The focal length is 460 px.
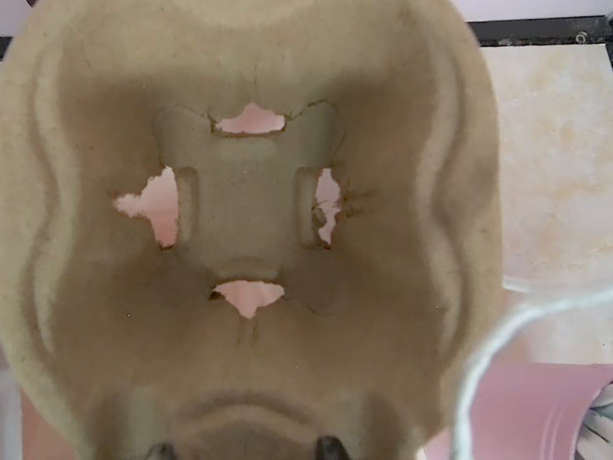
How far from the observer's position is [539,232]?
445 mm

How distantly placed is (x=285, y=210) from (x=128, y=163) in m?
0.047

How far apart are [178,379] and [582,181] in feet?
1.538

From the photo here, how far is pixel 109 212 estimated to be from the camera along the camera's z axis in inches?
4.21

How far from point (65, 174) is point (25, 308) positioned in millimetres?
27

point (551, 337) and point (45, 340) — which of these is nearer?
point (45, 340)

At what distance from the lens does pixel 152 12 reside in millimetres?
97

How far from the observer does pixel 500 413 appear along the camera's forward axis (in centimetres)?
30.5

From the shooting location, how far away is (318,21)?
102 millimetres

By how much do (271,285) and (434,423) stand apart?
5.7 centimetres

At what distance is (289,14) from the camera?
0.326ft

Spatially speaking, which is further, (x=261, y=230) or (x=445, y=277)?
(x=261, y=230)

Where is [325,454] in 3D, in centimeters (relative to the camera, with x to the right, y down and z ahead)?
(0.3, 4.0, 9.1)

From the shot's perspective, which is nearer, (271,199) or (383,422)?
(383,422)

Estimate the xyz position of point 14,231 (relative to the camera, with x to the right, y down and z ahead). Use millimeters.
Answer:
(-61, 0, 88)

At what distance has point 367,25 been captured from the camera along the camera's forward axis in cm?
10.3

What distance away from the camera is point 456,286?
0.101 metres

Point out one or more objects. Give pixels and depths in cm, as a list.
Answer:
- brown pulp cup carrier [248,169]: 13.4 cm
